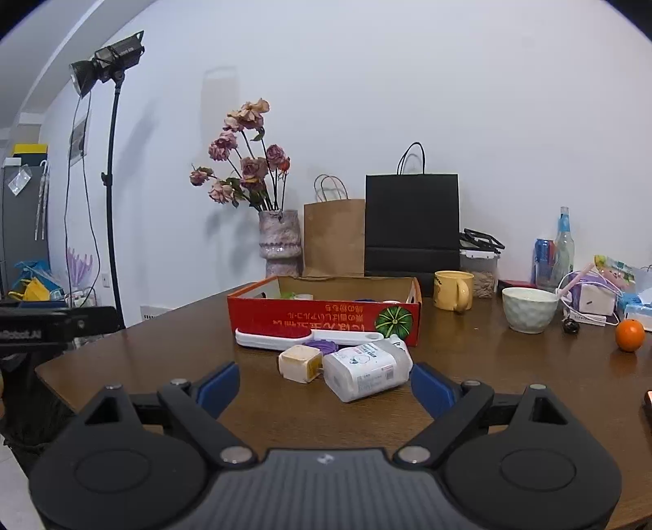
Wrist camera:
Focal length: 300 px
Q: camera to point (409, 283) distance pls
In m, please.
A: 0.663 metres.
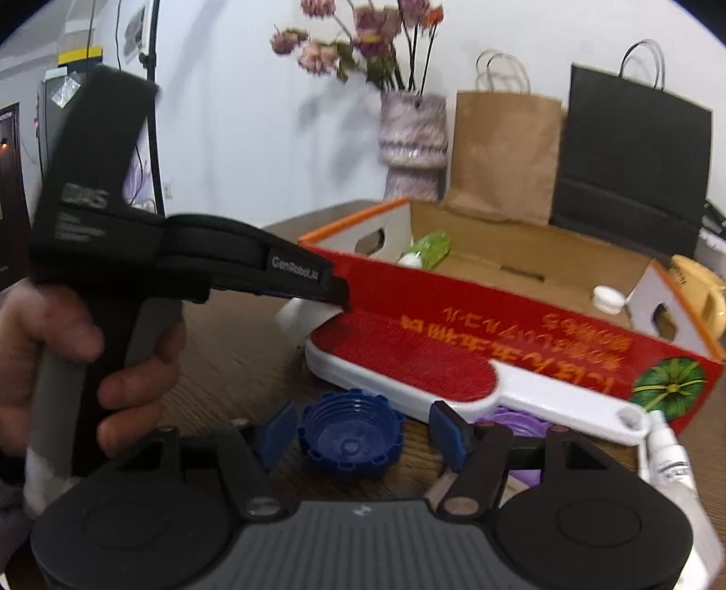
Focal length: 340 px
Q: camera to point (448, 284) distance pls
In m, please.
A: 0.203 metres.
